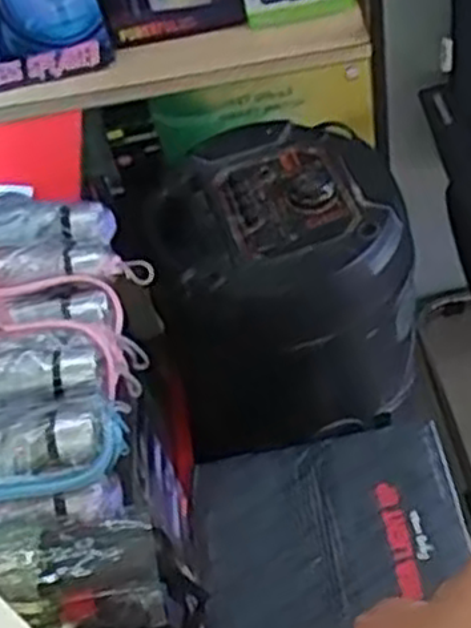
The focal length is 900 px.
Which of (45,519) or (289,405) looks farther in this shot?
(289,405)

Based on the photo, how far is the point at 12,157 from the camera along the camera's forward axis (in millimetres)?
962

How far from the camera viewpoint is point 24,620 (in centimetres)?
52.3

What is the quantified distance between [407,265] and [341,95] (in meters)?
0.458

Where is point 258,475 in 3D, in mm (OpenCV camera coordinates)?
(25, 172, 949)

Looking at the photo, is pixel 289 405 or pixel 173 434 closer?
pixel 289 405

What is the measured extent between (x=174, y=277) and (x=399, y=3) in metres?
0.578

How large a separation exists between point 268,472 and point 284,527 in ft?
0.225

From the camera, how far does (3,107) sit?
38.84 inches

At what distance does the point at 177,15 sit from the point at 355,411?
462mm

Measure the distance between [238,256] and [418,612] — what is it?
1.393 feet

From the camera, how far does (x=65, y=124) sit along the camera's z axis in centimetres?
94.7

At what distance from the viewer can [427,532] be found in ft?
2.871

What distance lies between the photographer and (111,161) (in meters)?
1.320

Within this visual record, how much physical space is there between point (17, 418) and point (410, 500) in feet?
1.544

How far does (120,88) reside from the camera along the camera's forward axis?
38.53 inches

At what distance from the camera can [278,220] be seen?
0.901 m

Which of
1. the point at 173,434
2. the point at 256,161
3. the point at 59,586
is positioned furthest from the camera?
the point at 173,434

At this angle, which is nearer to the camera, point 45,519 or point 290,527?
point 45,519

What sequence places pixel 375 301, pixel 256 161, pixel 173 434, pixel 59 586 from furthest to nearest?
pixel 173 434 → pixel 256 161 → pixel 375 301 → pixel 59 586

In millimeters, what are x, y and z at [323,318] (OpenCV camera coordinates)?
(84, 5, 843)

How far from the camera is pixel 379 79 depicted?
98.5 cm

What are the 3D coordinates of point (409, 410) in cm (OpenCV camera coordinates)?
(19.5, 10.8, 99.2)
